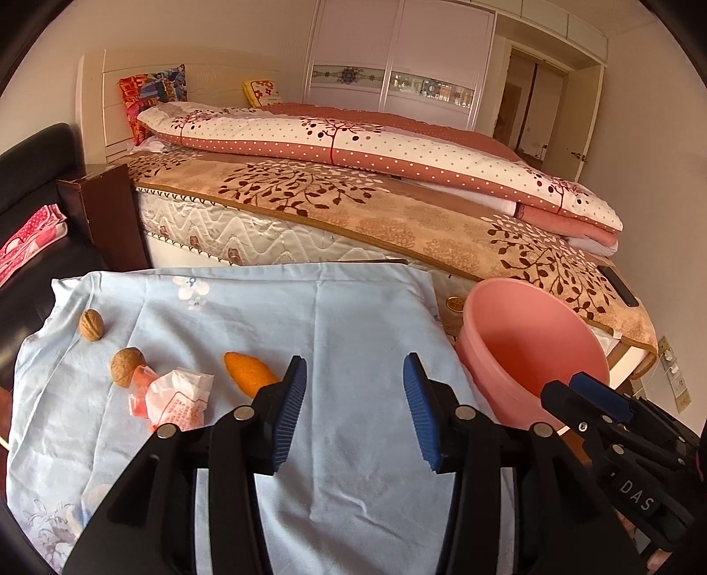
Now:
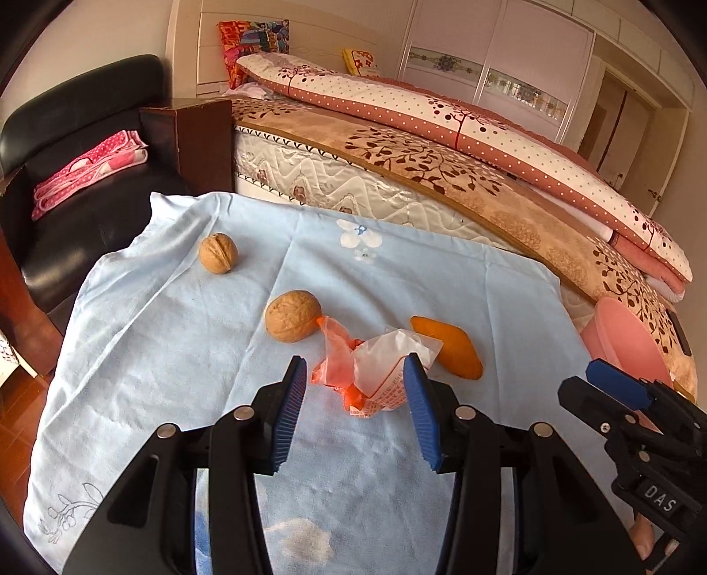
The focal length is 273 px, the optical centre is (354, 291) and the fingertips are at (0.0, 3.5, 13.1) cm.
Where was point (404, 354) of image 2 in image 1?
[177, 390]
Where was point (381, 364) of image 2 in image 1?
[162, 399]
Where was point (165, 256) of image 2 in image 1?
[62, 333]
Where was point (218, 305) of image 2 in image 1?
[93, 366]
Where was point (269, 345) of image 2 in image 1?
[120, 391]
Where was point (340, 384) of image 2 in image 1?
[141, 415]
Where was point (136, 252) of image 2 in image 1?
[44, 332]
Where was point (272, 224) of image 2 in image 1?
[130, 291]
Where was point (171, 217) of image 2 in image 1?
[65, 300]
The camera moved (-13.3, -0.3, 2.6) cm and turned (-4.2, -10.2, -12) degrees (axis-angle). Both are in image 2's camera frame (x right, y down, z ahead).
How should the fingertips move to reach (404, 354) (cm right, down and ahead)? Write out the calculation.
Same point in image 1: (177, 390)
Lens distortion: too large to triangulate
Depth by eye ≈ 14.9 cm
Right of the camera = (x − centre x) × depth ÷ focal length = (404 − 354) × 14.9 ÷ 273 = 2.7 cm
Down from the camera = (y − centre y) × depth ÷ focal length = (354 − 291) × 14.9 ÷ 273 = 3.4 cm
Offset = (right, down, depth) − fingertips = (2.7, 3.4, 14.9) − (0.0, 3.5, 13.1) = (2.7, -0.1, 1.8) cm
Between the fingers? no
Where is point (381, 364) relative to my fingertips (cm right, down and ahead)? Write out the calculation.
Same point in image 1: (162, 399)
Lens distortion: too large to triangulate
Depth by eye ≈ 14.3 cm
Right of the camera = (x − centre x) × depth ÷ focal length = (381 − 354) × 14.3 ÷ 273 = 1.4 cm
Down from the camera = (y − centre y) × depth ÷ focal length = (364 − 291) × 14.3 ÷ 273 = 3.8 cm
Offset = (right, down, depth) − fingertips = (1.4, 3.8, 14.3) − (0.0, 3.5, 13.1) = (1.4, 0.3, 1.2) cm
Between the fingers? maybe
